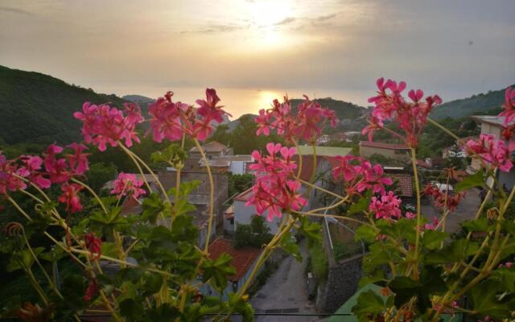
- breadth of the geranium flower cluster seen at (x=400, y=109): 79 mm
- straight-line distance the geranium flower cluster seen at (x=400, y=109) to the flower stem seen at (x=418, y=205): 126 mm
